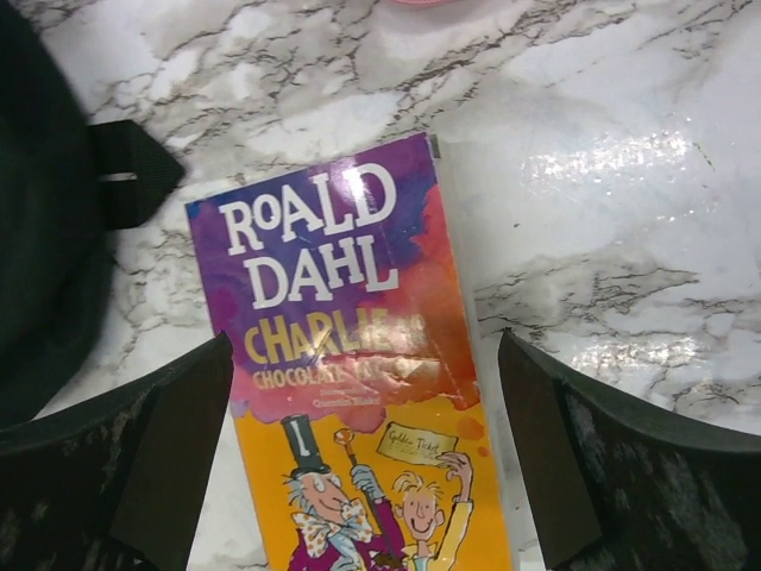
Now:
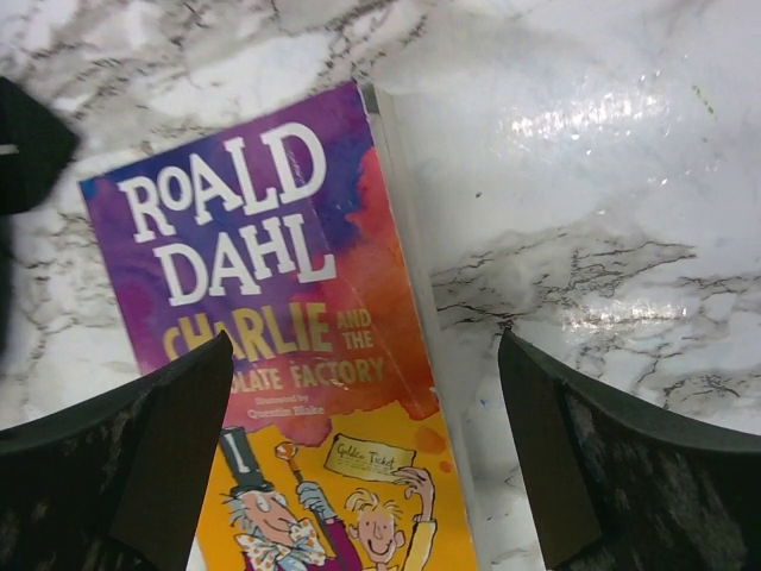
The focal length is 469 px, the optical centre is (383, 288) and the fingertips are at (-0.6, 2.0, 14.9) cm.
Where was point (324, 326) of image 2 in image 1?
[385, 328]
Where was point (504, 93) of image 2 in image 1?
[539, 144]
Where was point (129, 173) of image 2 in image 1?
[229, 198]
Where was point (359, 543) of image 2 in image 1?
[403, 521]
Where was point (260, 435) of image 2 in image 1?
[322, 423]
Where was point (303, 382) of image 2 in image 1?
[363, 376]
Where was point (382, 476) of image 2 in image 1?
[427, 460]
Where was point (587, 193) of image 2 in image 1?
[607, 226]
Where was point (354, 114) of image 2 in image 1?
[423, 158]
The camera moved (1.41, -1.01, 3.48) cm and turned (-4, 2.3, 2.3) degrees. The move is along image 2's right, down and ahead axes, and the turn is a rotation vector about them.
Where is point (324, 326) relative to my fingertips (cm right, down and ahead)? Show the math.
In image 1: (385, 328)
Lens distortion: small
Without the rotation = (385, 328) rotated by (4, -2.3, -2.3) degrees = (367, 295)
Shift in x = 367 − 324 = 43 px
Pixels from centre = 367 − 383 = -16 px
Depth = (focal length × move right − pixels from centre × move ahead) ÷ shift = (469 × 1.41 − (-16) × 3.48) ÷ 43 = (661.29 − (-55.68)) ÷ 43 = 716.97 ÷ 43 = 16.7 cm
Right of the camera = (x − centre x) × depth ÷ focal length = (324 − 383) × 16.7 ÷ 469 = -2.1 cm
Down from the camera = (y − centre y) × depth ÷ focal length = (326 − 288) × 16.7 ÷ 469 = 1.4 cm
Offset = (right, down, depth) − fingertips = (-2.1, 1.4, 16.7) − (-0.6, 2.0, 14.9) = (-1.5, -0.6, 1.8) cm
If I closed now, would that point be between the fingertips? no
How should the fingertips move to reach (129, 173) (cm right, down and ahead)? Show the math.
In image 1: (229, 198)
Lens distortion: small
Without the rotation = (229, 198) rotated by (4, -2.3, -2.3) degrees = (201, 169)
Shift in x = 201 − 129 = 72 px
Pixels from centre = 201 − 383 = -182 px
Depth = (focal length × move right − pixels from centre × move ahead) ÷ shift = (469 × 1.41 − (-182) × 3.48) ÷ 72 = (661.29 − (-633.36)) ÷ 72 = 1294.65 ÷ 72 = 18.0 cm
Right of the camera ≈ -10.0 cm
Down from the camera ≈ -4.4 cm
Offset = (right, down, depth) − fingertips = (-10.0, -4.4, 18.0) − (-0.6, 2.0, 14.9) = (-9.4, -6.4, 3.1) cm
If I closed now, would that point be between the fingertips? no
